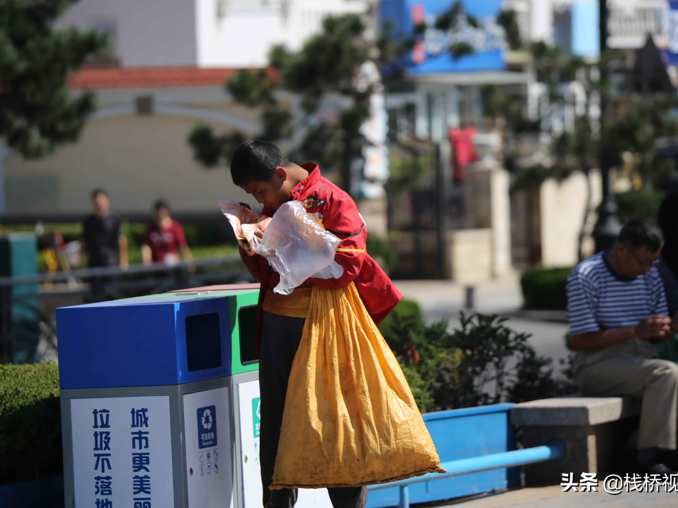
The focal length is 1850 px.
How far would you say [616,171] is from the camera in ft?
118

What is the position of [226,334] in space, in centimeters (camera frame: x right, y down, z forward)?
(-48, 34, 781)

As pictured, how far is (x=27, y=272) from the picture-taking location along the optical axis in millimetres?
23132

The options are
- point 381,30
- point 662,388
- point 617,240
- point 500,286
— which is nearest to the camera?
point 662,388

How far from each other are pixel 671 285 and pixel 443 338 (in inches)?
57.8

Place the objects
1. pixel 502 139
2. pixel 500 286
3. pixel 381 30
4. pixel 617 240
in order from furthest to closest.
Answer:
pixel 502 139, pixel 500 286, pixel 381 30, pixel 617 240

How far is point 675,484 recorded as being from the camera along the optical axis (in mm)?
9926

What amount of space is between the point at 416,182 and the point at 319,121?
2239 millimetres

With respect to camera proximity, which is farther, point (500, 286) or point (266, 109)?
point (500, 286)

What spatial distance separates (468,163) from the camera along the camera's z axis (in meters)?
45.8

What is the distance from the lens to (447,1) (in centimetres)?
5373

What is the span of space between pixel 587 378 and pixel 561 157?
800 inches

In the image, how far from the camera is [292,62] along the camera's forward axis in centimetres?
2747

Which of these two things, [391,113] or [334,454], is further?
[391,113]

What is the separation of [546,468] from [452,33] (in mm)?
31719

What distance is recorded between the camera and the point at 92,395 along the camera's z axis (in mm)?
7474

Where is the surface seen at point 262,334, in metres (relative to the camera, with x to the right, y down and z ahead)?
(-0.31, 0.33, 7.52)

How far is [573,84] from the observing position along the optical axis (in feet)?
114

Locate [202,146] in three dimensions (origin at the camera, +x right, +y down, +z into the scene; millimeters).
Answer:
(-2096, -1645, 28323)

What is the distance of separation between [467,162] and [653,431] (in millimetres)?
40247

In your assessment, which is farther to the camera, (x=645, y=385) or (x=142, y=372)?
(x=645, y=385)

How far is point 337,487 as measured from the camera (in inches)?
289

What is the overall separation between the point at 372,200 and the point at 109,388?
33891 mm
